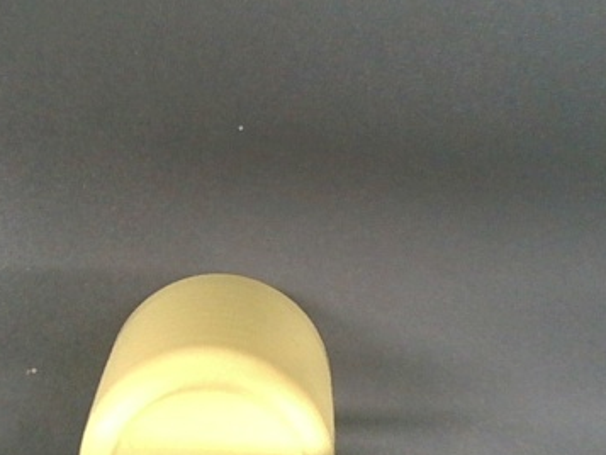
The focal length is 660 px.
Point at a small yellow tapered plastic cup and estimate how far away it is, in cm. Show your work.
Location: (209, 440)
Edge pixels: (84, 436), (333, 436)
Size in the image = 333 - 84 = 249 px
Actual size ~ 5.3 cm
Depth = focal length * actual size / size in the image = 660 * 5.3 / 249 = 14.0 cm
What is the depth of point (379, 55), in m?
0.218
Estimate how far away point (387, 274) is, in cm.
22.2
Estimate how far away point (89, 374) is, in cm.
22.4
